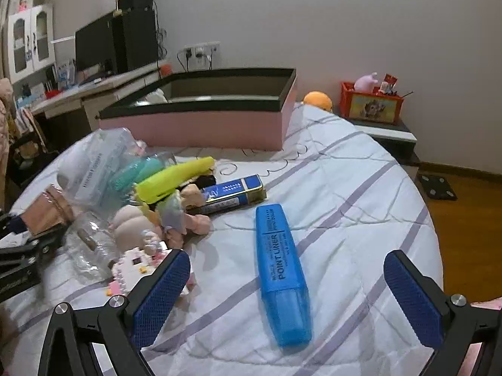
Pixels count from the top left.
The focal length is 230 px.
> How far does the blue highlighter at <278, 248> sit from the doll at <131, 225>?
roughly 9.7 cm
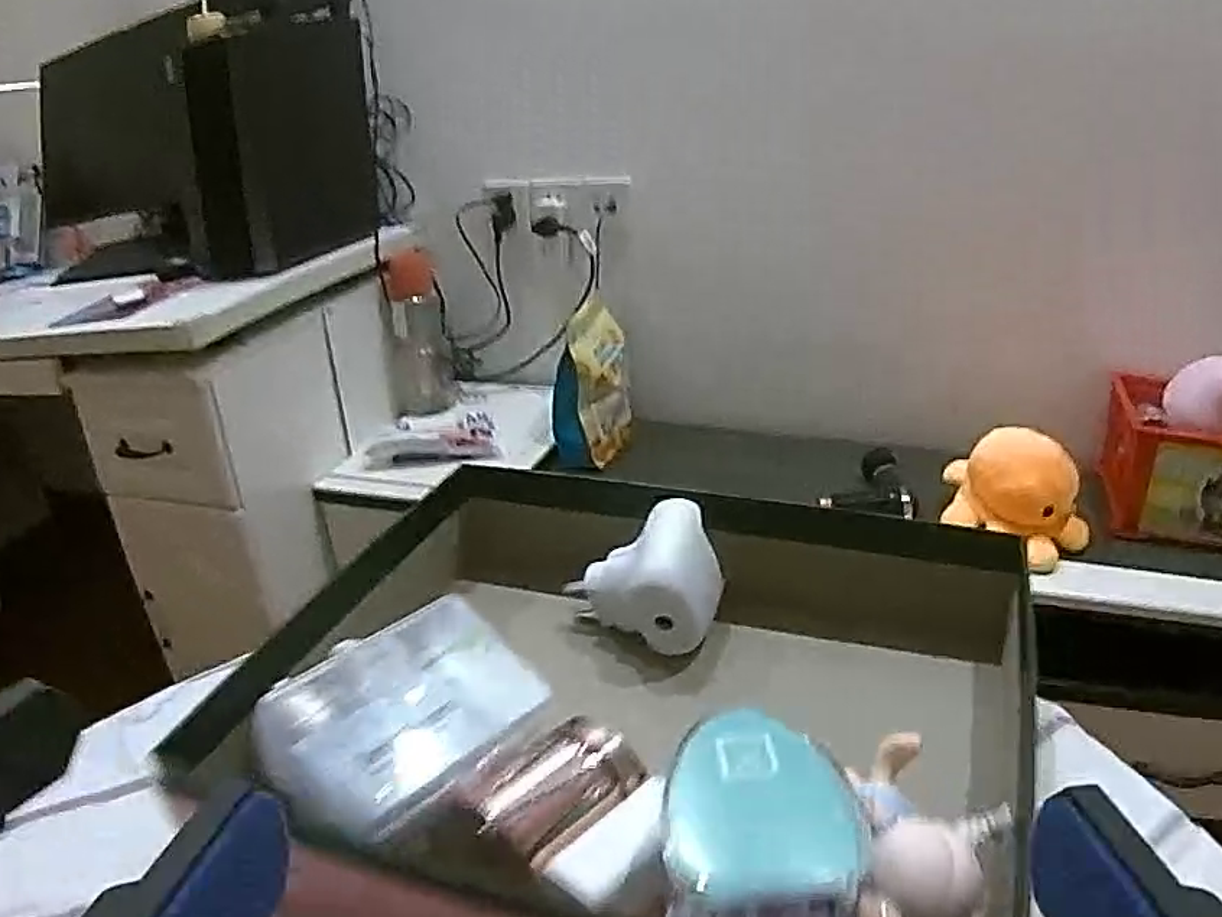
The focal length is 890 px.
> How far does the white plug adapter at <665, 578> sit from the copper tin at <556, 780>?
roughly 12.0 cm
